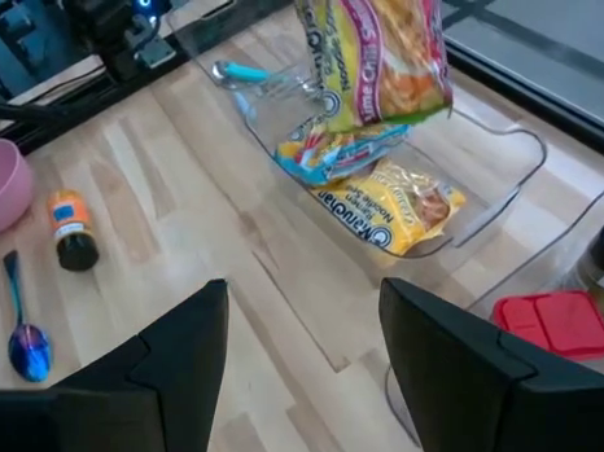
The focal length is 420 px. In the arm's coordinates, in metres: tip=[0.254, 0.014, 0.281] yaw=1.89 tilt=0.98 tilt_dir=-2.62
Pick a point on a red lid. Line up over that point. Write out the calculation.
Red lid: at (554, 319)
Going straight down, the gripper lands at: (392, 446)
Gap right in the image ~ 0.123 m
Gap up in the image ~ 0.065 m
Image right, in the arm's axes = (cos(yaw), sin(yaw)) = (cos(1.89), sin(1.89)) = (-0.314, 0.949)
Image up, in the arm's axes = (-sin(yaw), cos(yaw)) = (-0.949, -0.314)
Move = gap right * image right + gap up * image up = 0.123 * (-0.314, 0.949) + 0.065 * (-0.949, -0.314) = (-0.100, 0.096) m
New position = tip + move = (0.254, 0.014) + (-0.100, 0.096) = (0.154, 0.110) m
Length of the move = sqrt((-0.100)**2 + 0.096**2) = 0.139 m
Already lined up (within 0.02 m)? 0.139 >= 0.02, so no
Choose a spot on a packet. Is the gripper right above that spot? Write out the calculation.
Packet: at (395, 206)
Going straight down, the gripper lands at: (392, 446)
Gap right in the image ~ 0.036 m
Gap up in the image ~ 0.202 m
Image right, in the arm's axes = (cos(yaw), sin(yaw)) = (cos(1.89), sin(1.89)) = (-0.314, 0.949)
Image up, in the arm's axes = (-sin(yaw), cos(yaw)) = (-0.949, -0.314)
Move = gap right * image right + gap up * image up = 0.036 * (-0.314, 0.949) + 0.202 * (-0.949, -0.314) = (-0.203, -0.029) m
New position = tip + move = (0.254, 0.014) + (-0.203, -0.029) = (0.051, -0.015) m
Length of the move = sqrt((-0.203)**2 + (-0.029)**2) = 0.205 m
Lined up (within 0.02 m)? 0.205 >= 0.02, so no
